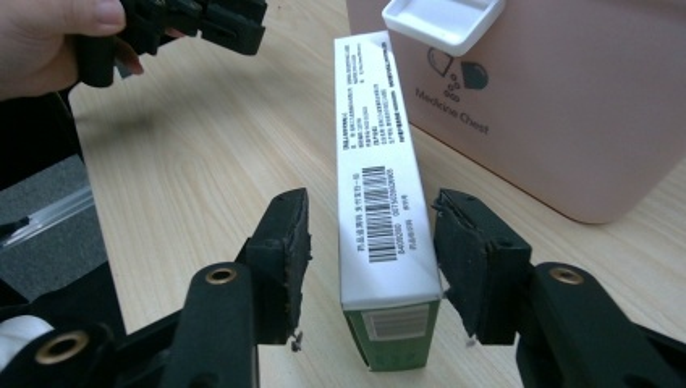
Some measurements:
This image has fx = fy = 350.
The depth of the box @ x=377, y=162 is 126 mm.
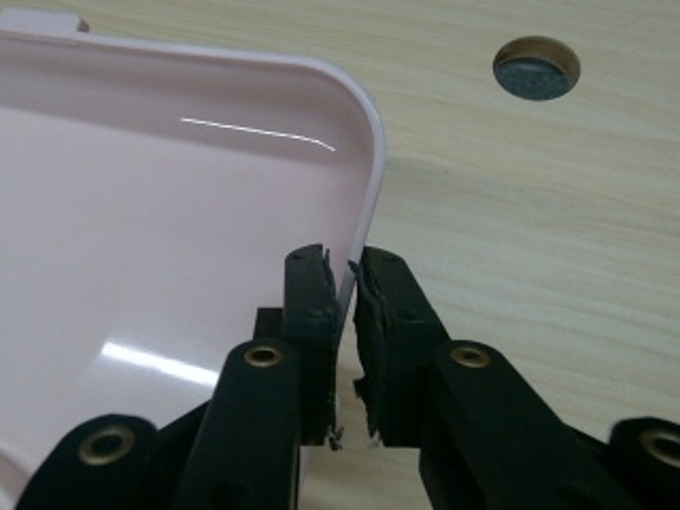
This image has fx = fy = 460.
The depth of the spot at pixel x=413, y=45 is 306 mm.
